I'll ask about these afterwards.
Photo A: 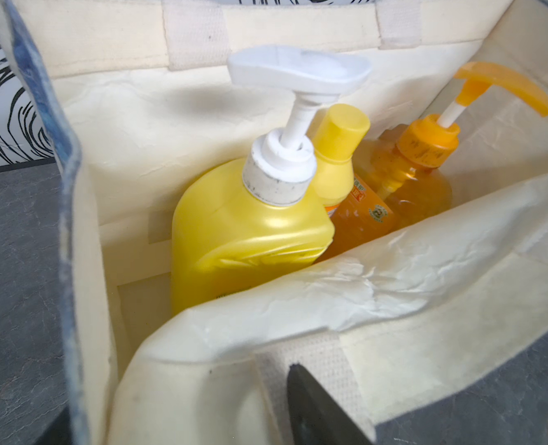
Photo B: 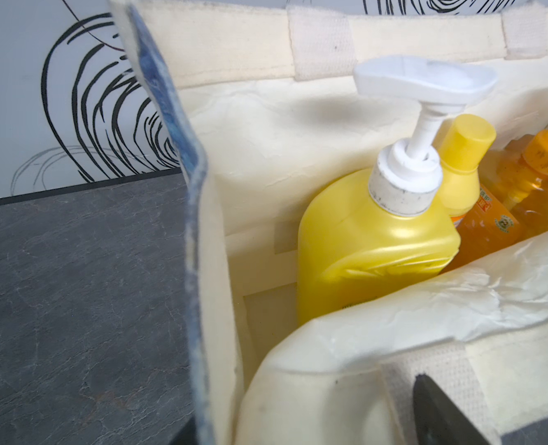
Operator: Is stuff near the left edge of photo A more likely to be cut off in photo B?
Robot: No
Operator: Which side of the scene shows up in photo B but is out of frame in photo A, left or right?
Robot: Left
